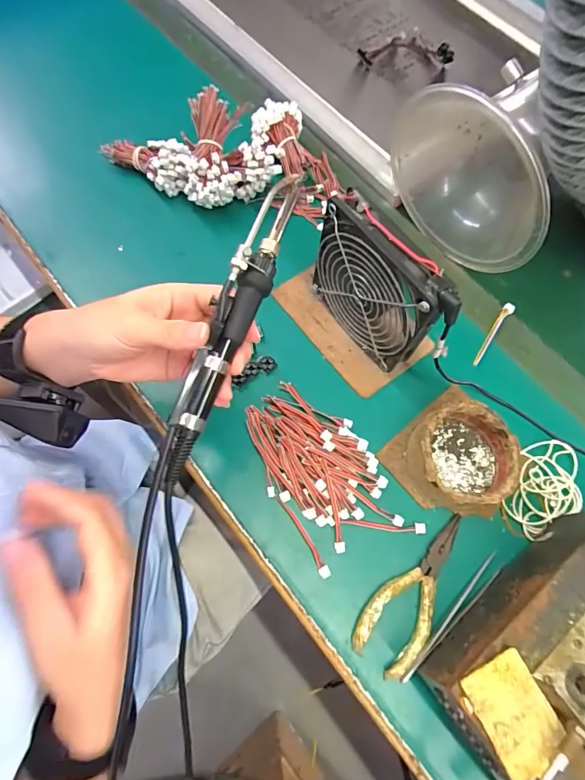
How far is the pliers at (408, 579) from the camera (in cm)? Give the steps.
Edges: (458, 515), (387, 678)
Real size across the line of sight: about 14.0 cm
Size in the image = sqrt((458 - 387)^2 + (678 - 515)^2) = 178 px
Focal length: about 420 px
Distance = focal length * real size / size in the image = 420 * 14.0 / 178 = 33.0 cm
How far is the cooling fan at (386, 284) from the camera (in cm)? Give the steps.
Edges: (325, 210), (455, 321)
Real size across the line of sight: about 14.7 cm
Size in the image = sqrt((455 - 325)^2 + (321 - 210)^2) = 171 px
Distance = focal length * real size / size in the image = 420 * 14.7 / 171 = 36.1 cm
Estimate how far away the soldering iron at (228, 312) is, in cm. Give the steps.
Edges: (291, 177), (169, 484)
Real size across the line of sight: about 20.0 cm
Size in the image = sqrt((291 - 169)^2 + (484 - 177)^2) = 330 px
Distance = focal length * real size / size in the image = 420 * 20.0 / 330 = 25.5 cm
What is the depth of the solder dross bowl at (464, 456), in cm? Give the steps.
Edges: (476, 401), (476, 513)
Real size across the line of sight: about 9.5 cm
Size in the image = 513 - 401 = 112 px
Distance = focal length * real size / size in the image = 420 * 9.5 / 112 = 35.6 cm
